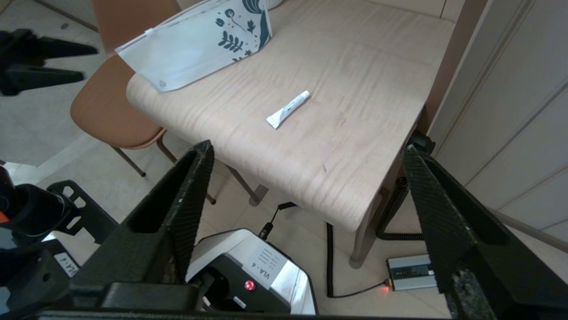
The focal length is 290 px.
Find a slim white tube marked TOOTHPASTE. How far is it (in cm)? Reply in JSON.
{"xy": [277, 118], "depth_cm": 40.9}
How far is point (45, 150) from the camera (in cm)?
161.2
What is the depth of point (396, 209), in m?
0.65
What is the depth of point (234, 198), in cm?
122.1
